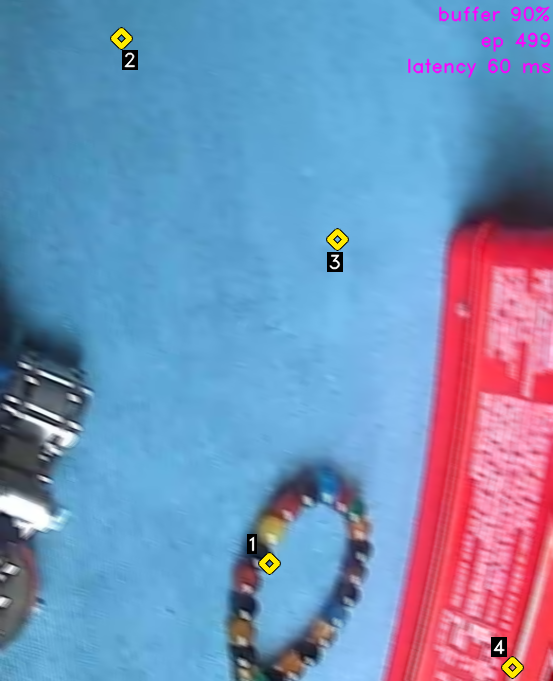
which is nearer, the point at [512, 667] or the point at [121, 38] the point at [121, 38]
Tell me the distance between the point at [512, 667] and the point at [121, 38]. 0.228 m
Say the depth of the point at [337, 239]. 0.191 m
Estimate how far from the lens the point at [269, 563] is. 0.174 m
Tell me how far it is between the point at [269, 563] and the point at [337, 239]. 0.095 m
